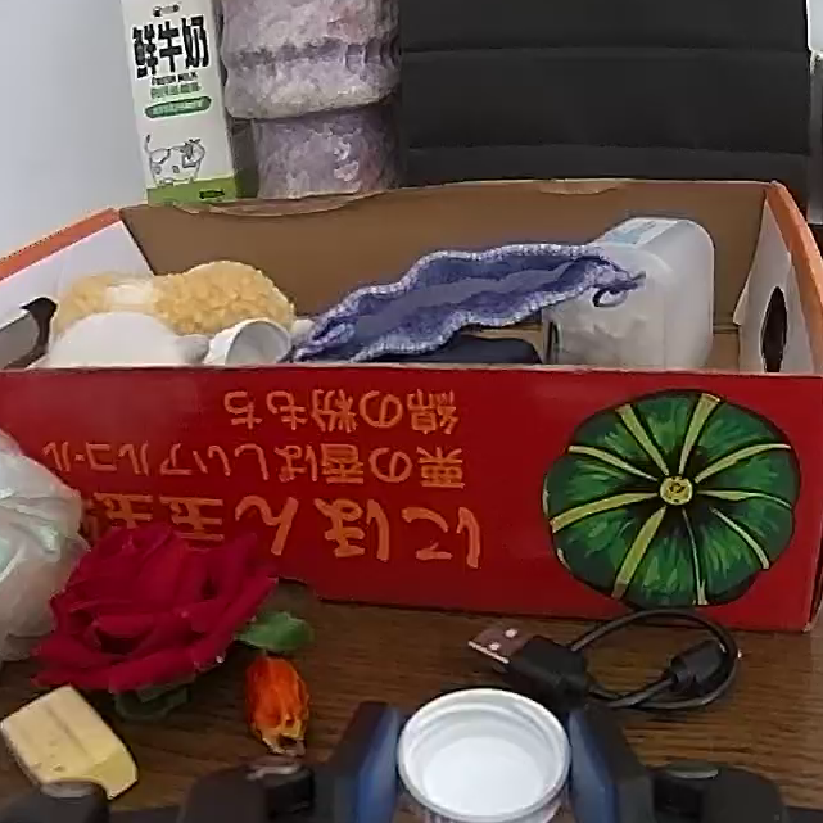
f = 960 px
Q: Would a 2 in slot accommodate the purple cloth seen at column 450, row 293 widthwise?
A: yes
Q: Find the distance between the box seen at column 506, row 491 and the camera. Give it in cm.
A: Seen from the camera, the box seen at column 506, row 491 lies at a depth of 22.5 cm.
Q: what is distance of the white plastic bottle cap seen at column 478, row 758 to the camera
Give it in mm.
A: The estimated depth of the white plastic bottle cap seen at column 478, row 758 from the camera is 128 mm.
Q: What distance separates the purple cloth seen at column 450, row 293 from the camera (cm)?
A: Seen from the camera, the purple cloth seen at column 450, row 293 lies at a depth of 25.0 cm.
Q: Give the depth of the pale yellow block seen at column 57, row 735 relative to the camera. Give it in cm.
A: Along the camera's viewing axis, the pale yellow block seen at column 57, row 735 is 19.6 cm out.
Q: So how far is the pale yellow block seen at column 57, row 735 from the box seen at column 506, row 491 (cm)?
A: The vector from the pale yellow block seen at column 57, row 735 to the box seen at column 506, row 491 has a length of 11.9 cm.
